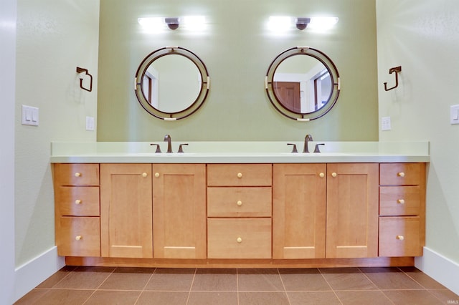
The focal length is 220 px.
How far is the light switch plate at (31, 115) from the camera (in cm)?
135.5
